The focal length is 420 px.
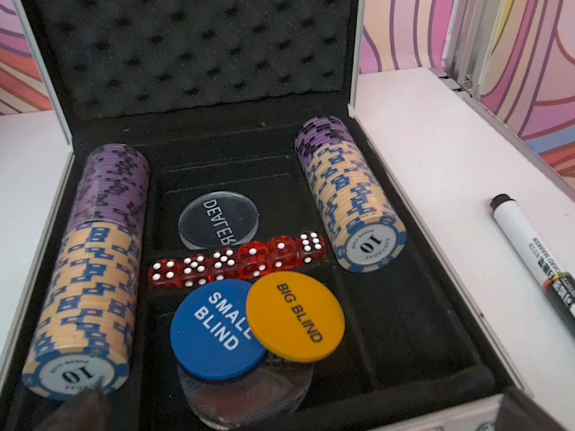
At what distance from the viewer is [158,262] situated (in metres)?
0.23

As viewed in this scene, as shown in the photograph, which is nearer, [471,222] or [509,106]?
[471,222]

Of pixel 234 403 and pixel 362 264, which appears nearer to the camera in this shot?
pixel 234 403

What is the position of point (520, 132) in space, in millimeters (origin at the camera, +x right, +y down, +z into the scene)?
(232, -78, 401)

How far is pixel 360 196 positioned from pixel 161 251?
0.381ft

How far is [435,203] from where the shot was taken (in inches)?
11.74

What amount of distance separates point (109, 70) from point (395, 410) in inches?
9.67

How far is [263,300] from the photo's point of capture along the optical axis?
209 millimetres

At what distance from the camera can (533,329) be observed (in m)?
0.23

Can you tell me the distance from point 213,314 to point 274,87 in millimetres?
165

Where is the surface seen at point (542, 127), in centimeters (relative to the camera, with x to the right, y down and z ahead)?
(23.6, -7.7, 37.2)

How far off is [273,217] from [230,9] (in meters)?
0.13

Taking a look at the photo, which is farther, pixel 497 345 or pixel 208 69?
pixel 208 69

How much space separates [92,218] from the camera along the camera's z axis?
0.729ft

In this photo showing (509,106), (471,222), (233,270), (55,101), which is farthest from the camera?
(509,106)

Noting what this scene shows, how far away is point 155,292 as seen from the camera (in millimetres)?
221

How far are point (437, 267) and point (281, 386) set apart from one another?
9.6 cm

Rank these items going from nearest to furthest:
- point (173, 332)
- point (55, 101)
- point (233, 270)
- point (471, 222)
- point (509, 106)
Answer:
1. point (173, 332)
2. point (233, 270)
3. point (55, 101)
4. point (471, 222)
5. point (509, 106)

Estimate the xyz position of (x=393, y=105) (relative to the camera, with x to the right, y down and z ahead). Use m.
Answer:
(0.106, -0.104, 0.404)

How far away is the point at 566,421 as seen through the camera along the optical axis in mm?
194

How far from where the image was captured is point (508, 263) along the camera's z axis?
0.848 feet

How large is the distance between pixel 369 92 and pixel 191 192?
22.6 centimetres

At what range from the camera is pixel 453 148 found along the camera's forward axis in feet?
1.14
